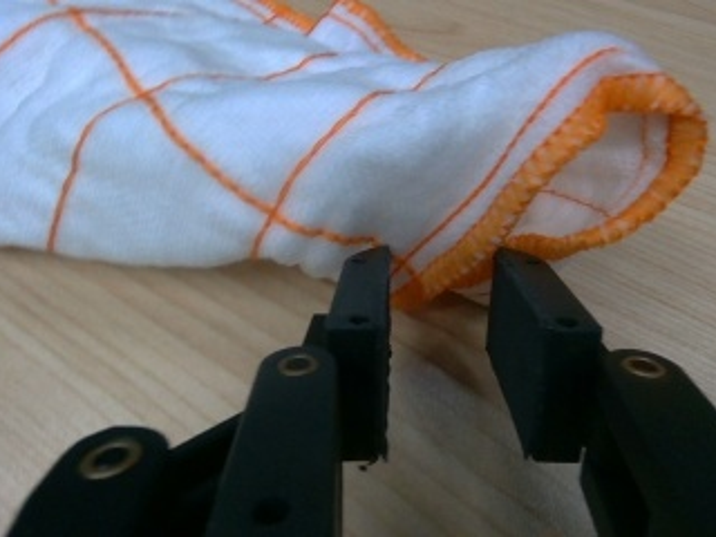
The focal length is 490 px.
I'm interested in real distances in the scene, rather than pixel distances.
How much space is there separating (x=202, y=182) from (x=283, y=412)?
0.241 feet

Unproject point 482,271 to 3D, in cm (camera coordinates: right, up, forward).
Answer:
(2.5, -0.1, 9.8)

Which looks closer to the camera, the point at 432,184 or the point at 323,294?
the point at 432,184

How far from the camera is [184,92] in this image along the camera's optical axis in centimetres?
12.2

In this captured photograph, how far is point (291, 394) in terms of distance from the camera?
0.210 ft

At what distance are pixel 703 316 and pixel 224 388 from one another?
12.2cm

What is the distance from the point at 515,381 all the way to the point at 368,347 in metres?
0.027

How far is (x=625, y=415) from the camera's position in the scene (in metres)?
0.058

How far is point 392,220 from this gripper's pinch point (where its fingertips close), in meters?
0.024

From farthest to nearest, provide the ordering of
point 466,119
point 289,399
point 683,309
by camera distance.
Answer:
point 683,309 → point 466,119 → point 289,399

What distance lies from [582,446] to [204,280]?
0.336ft

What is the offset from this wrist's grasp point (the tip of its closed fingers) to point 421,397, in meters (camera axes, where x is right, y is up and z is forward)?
(-0.002, -0.024, 0.003)

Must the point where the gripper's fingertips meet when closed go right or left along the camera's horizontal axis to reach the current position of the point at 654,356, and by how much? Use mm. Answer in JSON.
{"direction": "right", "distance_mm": 27}

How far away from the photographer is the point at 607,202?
0.091m

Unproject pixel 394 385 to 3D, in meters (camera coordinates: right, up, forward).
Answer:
(0.009, -0.028, 0.117)

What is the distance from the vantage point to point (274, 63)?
0.129 m

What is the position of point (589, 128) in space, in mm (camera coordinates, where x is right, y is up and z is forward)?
(39, 24, 79)

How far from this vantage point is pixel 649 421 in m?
0.056

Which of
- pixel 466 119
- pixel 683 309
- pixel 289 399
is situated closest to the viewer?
pixel 289 399

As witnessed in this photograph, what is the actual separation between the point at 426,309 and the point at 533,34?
123 millimetres

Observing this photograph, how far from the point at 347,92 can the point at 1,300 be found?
0.113 m

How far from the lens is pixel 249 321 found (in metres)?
0.129

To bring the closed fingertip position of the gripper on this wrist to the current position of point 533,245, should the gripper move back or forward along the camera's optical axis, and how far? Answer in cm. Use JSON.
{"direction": "back", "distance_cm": 1.8}

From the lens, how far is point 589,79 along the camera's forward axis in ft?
0.263

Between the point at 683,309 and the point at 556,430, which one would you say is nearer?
the point at 556,430

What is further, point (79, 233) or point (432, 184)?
point (79, 233)

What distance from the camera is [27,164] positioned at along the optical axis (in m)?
0.131
